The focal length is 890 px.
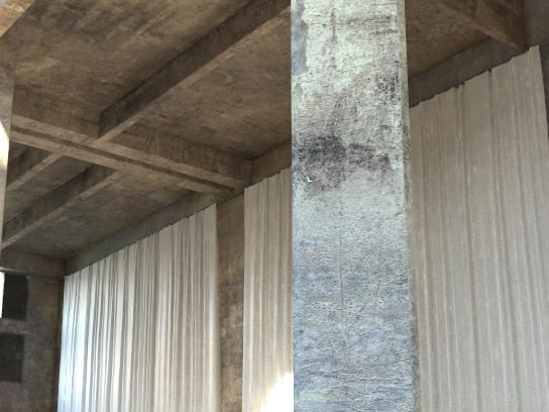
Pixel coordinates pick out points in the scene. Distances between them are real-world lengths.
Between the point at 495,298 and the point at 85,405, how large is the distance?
13587mm

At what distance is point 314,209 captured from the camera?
2391 mm

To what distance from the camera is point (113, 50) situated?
1542cm

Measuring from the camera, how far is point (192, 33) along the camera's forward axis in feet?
48.8

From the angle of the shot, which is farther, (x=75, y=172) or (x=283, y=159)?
(x=75, y=172)

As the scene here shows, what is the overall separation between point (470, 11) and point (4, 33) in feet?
24.2

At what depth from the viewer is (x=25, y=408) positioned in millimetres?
24702

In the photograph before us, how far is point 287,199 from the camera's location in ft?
59.0

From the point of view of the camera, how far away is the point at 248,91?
16.7 m

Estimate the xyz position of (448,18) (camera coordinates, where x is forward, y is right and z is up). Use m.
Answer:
(14.30, 2.78, 2.96)

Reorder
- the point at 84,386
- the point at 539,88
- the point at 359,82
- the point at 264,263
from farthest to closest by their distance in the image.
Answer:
the point at 84,386
the point at 264,263
the point at 539,88
the point at 359,82

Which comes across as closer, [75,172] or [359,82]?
[359,82]

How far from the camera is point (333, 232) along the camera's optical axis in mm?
2361

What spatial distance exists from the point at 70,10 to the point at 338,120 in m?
12.6

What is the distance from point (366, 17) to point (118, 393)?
66.9ft

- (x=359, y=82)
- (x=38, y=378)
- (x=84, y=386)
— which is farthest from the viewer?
(x=38, y=378)

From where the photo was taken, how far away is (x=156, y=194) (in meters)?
21.6

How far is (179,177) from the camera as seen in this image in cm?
1917

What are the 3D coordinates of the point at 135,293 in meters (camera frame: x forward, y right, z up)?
(22.33, -3.45, -2.19)

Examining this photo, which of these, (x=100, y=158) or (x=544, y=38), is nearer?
(x=544, y=38)

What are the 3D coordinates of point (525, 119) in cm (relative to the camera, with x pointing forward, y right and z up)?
(1354, 384, 132)

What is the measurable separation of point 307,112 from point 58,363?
24.3 meters

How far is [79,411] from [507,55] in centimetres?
1496
